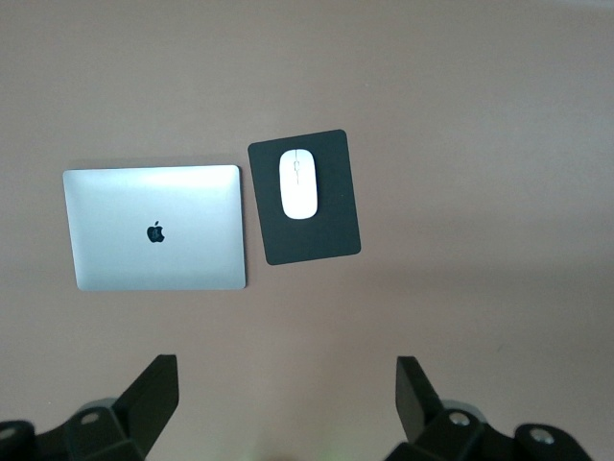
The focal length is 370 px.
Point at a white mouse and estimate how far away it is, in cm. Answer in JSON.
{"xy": [297, 167], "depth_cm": 59.7}
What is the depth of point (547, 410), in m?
0.665
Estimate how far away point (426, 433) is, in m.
0.100
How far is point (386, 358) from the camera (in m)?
0.660
